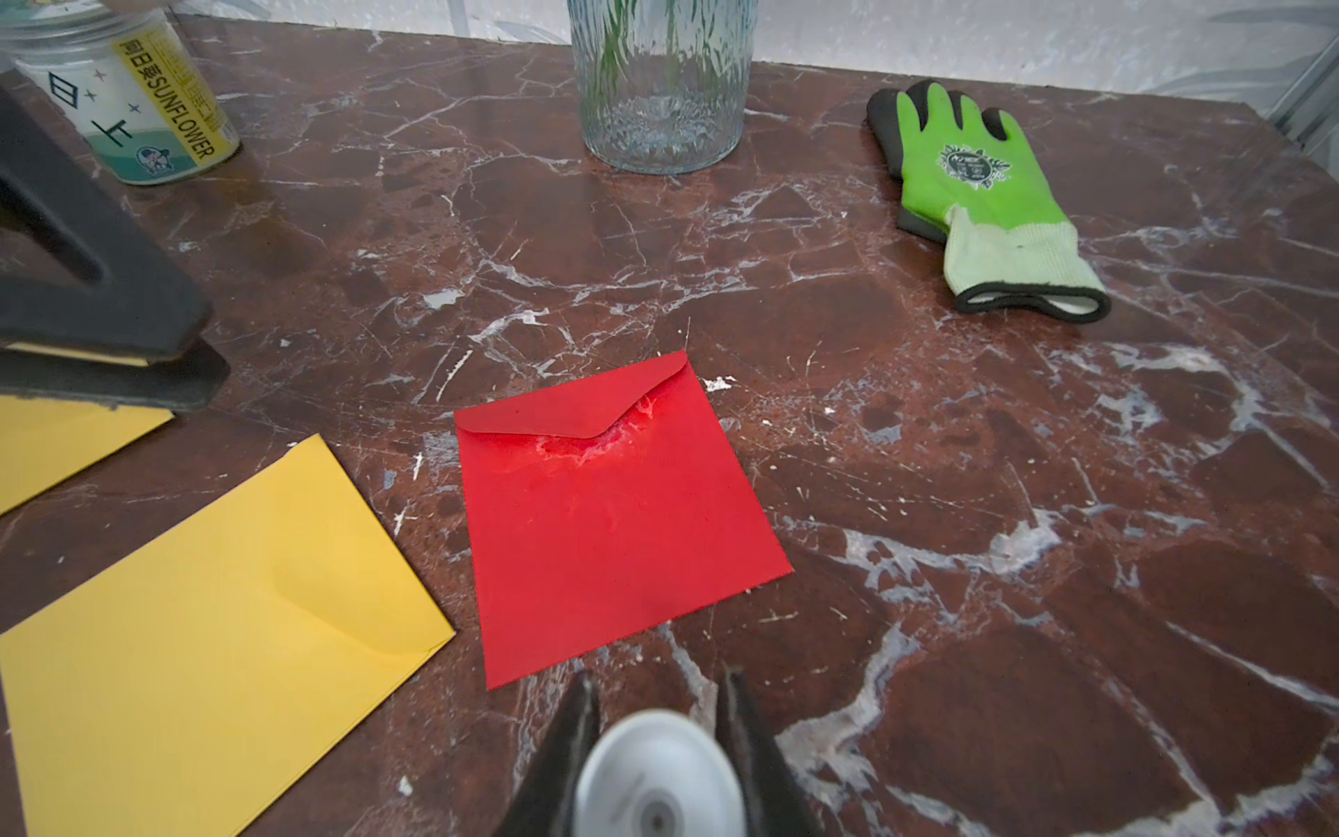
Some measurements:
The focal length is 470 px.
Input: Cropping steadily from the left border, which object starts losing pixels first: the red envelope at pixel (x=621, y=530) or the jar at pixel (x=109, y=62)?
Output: the jar
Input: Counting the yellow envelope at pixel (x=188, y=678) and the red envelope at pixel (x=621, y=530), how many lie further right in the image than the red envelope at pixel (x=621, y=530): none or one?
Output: none
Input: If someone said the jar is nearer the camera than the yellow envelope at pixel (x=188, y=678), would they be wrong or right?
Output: wrong
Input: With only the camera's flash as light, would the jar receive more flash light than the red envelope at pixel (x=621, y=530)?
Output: no
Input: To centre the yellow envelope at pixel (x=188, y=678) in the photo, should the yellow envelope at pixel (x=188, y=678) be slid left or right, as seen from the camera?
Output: right
